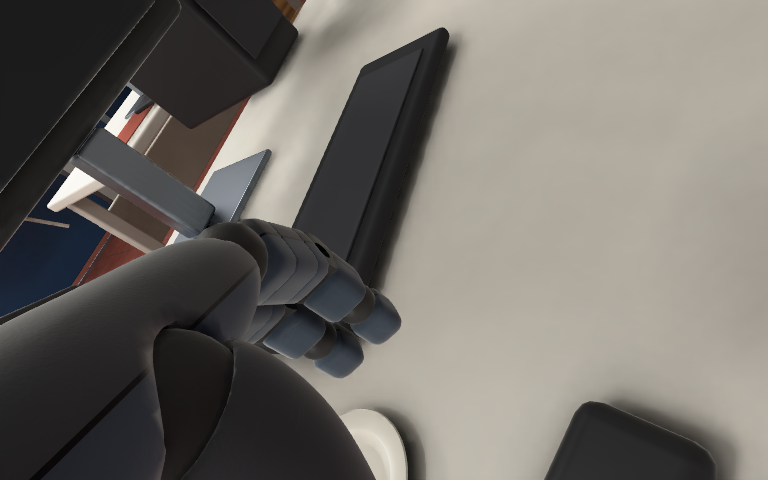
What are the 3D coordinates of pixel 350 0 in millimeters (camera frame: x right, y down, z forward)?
(-70, -497, 1028)

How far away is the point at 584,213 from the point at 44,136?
0.630 meters

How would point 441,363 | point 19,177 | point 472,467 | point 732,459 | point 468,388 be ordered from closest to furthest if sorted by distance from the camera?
point 732,459 → point 472,467 → point 468,388 → point 441,363 → point 19,177

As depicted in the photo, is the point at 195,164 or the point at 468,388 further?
the point at 195,164

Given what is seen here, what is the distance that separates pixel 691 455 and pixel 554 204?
0.207 meters

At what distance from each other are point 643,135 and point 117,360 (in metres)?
0.398

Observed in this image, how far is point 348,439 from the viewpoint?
0.080 m

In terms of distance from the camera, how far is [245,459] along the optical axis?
66 mm

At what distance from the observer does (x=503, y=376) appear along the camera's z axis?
336mm

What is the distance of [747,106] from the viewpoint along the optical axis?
332 mm

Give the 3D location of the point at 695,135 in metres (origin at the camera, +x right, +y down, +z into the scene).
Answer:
(0.217, -0.073, 0.345)

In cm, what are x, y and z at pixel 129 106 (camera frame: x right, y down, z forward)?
(-117.8, -61.8, 229.3)

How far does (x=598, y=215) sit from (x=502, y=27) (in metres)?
0.327

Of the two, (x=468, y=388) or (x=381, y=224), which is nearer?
(x=468, y=388)

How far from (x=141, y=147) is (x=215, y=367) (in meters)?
1.873

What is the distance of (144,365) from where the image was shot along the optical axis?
0.063 metres

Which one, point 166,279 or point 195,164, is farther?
point 195,164

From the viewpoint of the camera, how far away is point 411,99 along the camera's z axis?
1.874ft

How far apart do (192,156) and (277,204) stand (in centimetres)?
229.2

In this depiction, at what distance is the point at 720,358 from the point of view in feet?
0.861

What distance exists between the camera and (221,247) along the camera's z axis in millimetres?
101

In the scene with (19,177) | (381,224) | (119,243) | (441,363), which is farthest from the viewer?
(119,243)

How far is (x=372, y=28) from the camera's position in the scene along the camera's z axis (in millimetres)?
858
